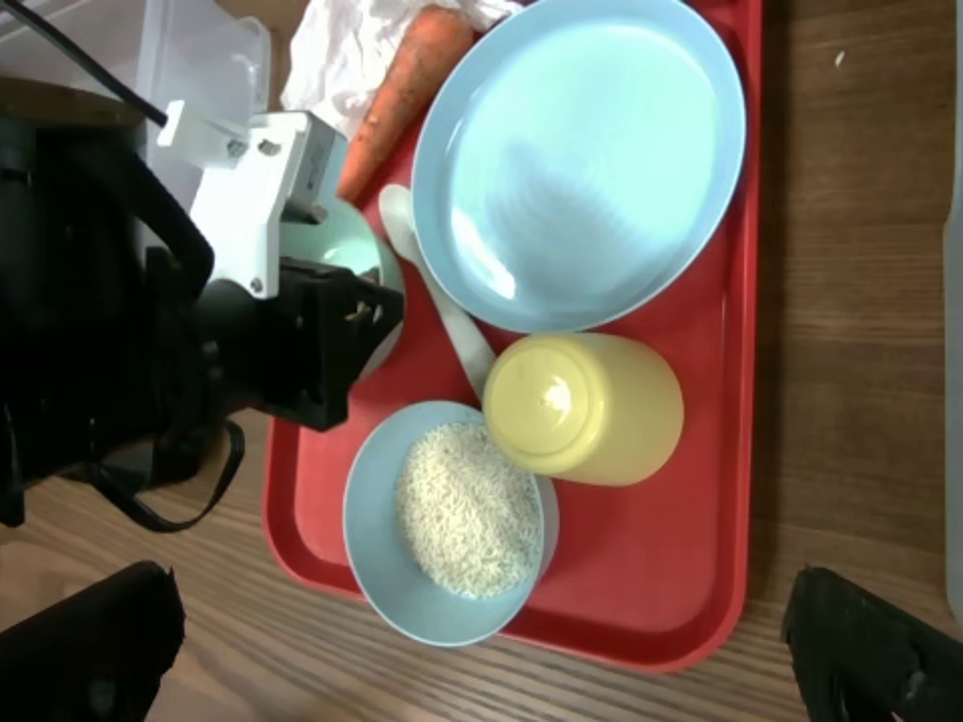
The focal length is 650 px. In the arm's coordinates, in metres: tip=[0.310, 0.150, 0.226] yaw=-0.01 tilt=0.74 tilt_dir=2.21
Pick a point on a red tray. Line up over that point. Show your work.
Red tray: pixel (727, 504)
Spot straight below the gripper: (728, 500)
Gap right in the picture ≈ -0.001 m
Gap up in the picture ≈ -0.002 m
Picture right, in the arm's axes = (cos(yaw), sin(yaw)) = (cos(-0.01), sin(-0.01)) = (1.000, -0.010)
Picture up, in the arm's axes = (-sin(yaw), cos(yaw)) = (0.010, 1.000)
Move = gap right × picture right + gap up × picture up = -0.001 × (1.000, -0.010) + (-0.002) × (0.010, 1.000) = (-0.001, -0.002) m
New position = tip + move = (0.310, 0.150) + (-0.001, -0.002) = (0.309, 0.148) m
Length of the move = √((-0.001)² + (-0.002)²) = 0.002 m
Lined up to begin with (within 0.02 m)? 0.002 < 0.02, so yes
